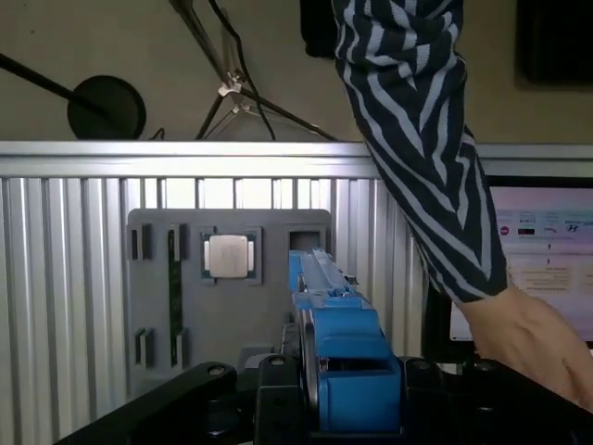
What distance separates the spot at (477,85) from the camera? No need to be exact. Answer: 119 centimeters.
How far is the spot at (477,85) to the spot at (159,246)? No need to be exact. Answer: 120 centimeters.
Which is closer to the camera if you compare the spot at (517,132) and the spot at (235,288)? Answer: The spot at (235,288).
Identify the one closer to the camera: the spot at (159,246) or the spot at (210,136). Answer: The spot at (159,246).
How far is the spot at (410,54) from the spot at (160,253)? No need to be exact. Answer: 29 centimeters.
If I drew a straight line from the spot at (235,288) to the spot at (517,132), how long would it be? No need to be exact. Answer: 121 centimeters.
Which one is deeper in the image, the spot at (160,253) or the spot at (410,54)? Answer: The spot at (160,253).
